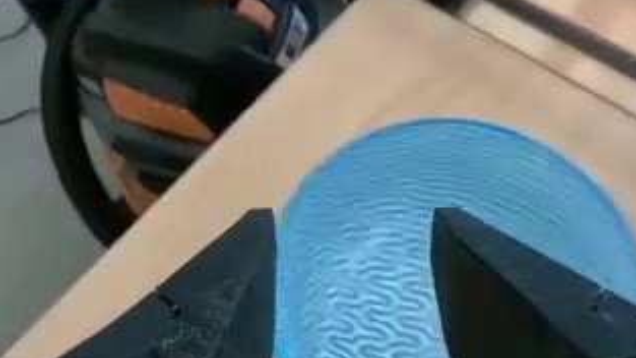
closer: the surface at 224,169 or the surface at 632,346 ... The surface at 632,346
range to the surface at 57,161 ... 104.0 centimeters
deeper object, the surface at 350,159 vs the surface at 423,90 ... The surface at 423,90
